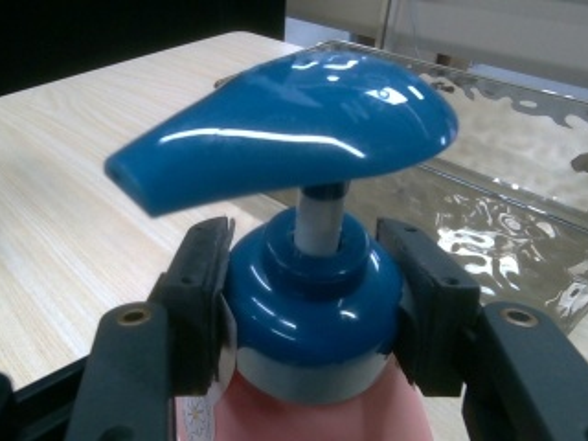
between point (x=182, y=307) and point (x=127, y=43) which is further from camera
point (x=127, y=43)
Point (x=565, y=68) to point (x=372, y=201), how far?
roughly 148.6 centimetres
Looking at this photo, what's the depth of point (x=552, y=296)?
roughly 20.5 centimetres
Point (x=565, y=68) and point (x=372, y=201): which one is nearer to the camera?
point (x=372, y=201)
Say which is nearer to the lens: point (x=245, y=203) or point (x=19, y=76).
point (x=245, y=203)
